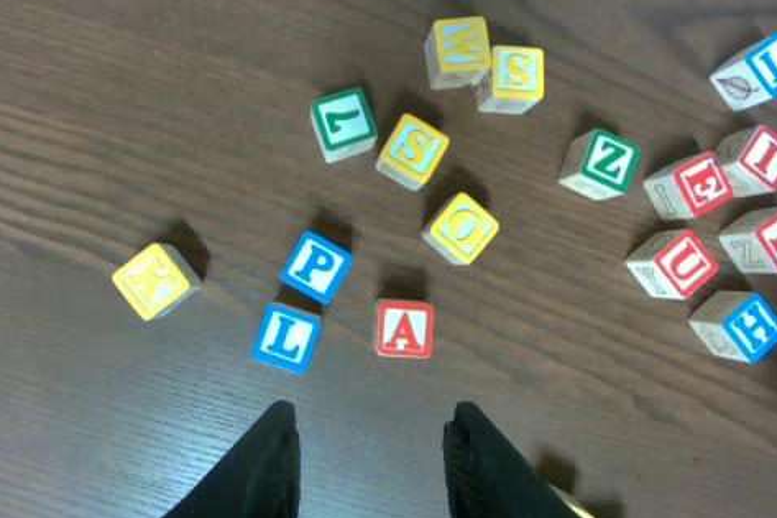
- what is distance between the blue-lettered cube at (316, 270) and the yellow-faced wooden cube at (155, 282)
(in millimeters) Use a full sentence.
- A straight line from the blue-lettered cube at (316, 270) to the yellow-faced wooden cube at (155, 282) would be 84 mm long.
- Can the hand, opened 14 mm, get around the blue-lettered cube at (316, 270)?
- no
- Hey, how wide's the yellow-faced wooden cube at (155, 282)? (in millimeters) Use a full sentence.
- The span of the yellow-faced wooden cube at (155, 282) from edge to edge is 35 mm.
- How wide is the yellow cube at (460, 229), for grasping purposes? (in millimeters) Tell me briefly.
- Width-wise, the yellow cube at (460, 229) comes in at 32 mm.
